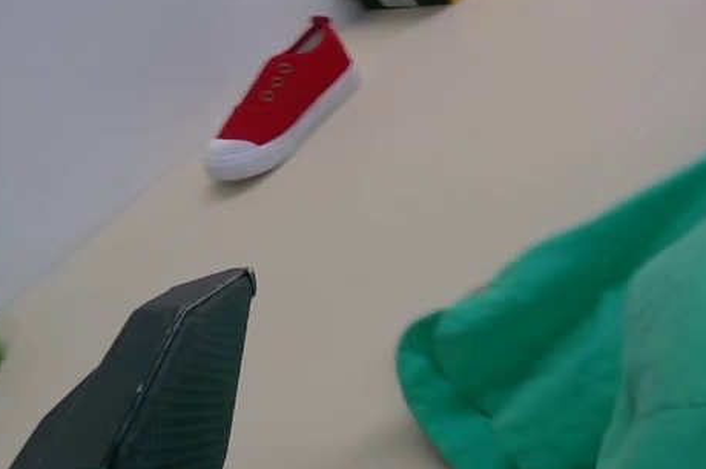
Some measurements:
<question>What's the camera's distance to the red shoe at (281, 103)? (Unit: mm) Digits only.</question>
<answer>498</answer>
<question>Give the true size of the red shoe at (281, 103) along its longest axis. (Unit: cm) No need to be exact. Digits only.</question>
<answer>16</answer>
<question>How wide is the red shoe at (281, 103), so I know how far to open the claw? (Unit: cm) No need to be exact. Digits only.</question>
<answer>7</answer>
